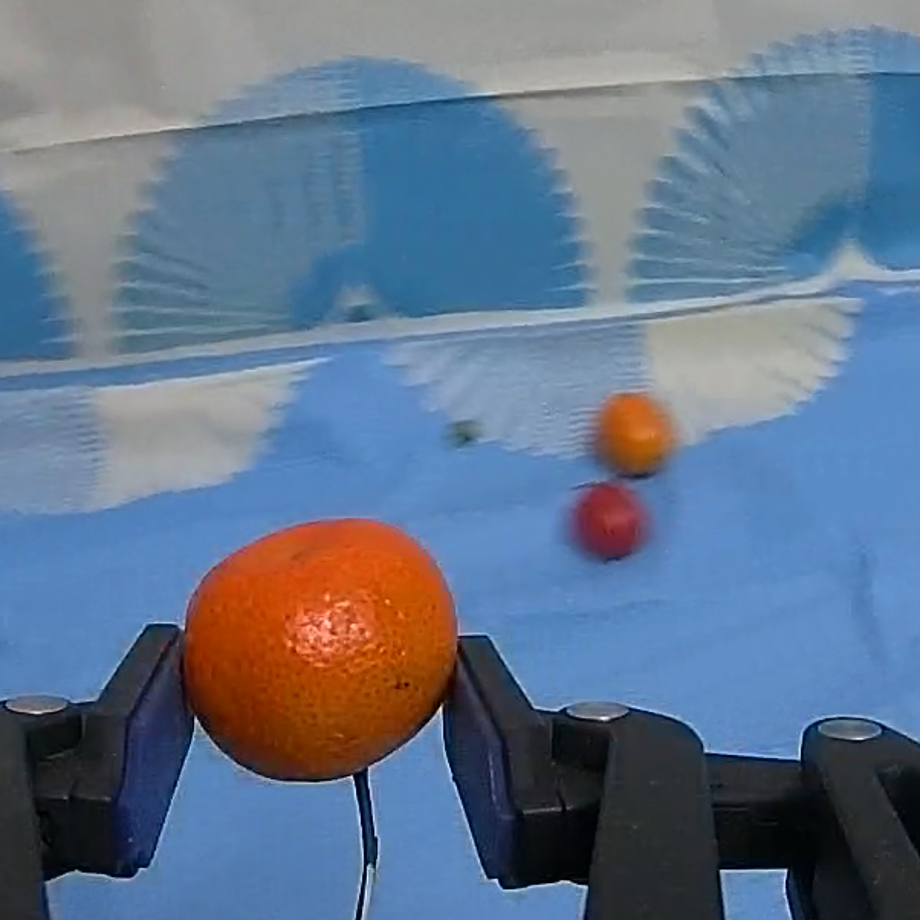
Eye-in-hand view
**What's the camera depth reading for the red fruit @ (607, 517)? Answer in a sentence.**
It's about 475 millimeters away.

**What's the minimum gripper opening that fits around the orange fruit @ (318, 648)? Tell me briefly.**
32 millimeters wide.

